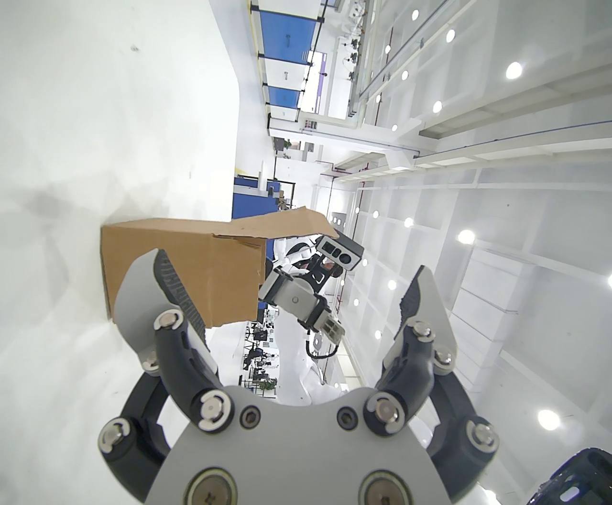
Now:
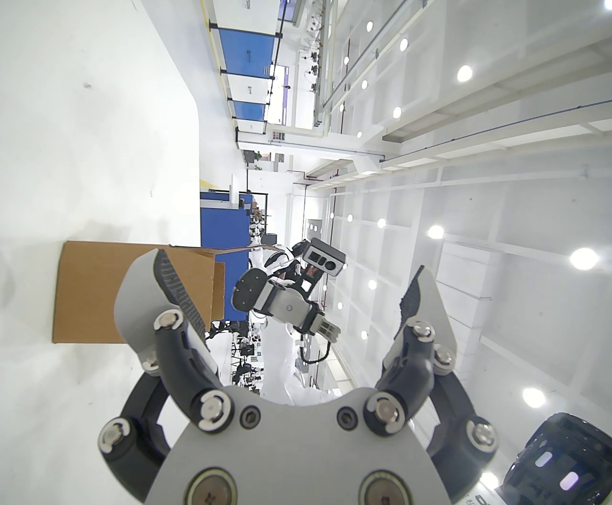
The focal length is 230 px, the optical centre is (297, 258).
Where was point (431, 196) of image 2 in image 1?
[465, 199]
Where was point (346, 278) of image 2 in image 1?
[365, 275]
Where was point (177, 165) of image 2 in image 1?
[216, 147]
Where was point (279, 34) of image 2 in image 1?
[321, 19]
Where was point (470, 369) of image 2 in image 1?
[485, 383]
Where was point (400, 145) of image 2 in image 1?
[437, 141]
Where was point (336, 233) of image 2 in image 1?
[360, 228]
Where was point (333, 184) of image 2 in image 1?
[362, 178]
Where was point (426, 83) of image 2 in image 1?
[472, 78]
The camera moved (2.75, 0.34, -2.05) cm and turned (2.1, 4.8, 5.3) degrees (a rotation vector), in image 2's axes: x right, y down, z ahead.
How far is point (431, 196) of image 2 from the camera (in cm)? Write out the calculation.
In image 1: (465, 199)
Lens distortion: small
Corrected for the turn = (465, 199) rotated by (-2.1, -4.8, -5.3) degrees = (430, 197)
Disparity in x = 430 - 431 = -1 px, too small to triangulate
Depth ~ 542.9 cm
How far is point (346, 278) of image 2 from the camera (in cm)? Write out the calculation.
In image 1: (365, 275)
Lens distortion: small
Corrected for the turn = (365, 275) rotated by (-2.1, -4.8, -5.3) degrees = (346, 278)
Disparity in x = 346 - 346 = 0 px, too small to triangulate
Depth ~ 738.8 cm
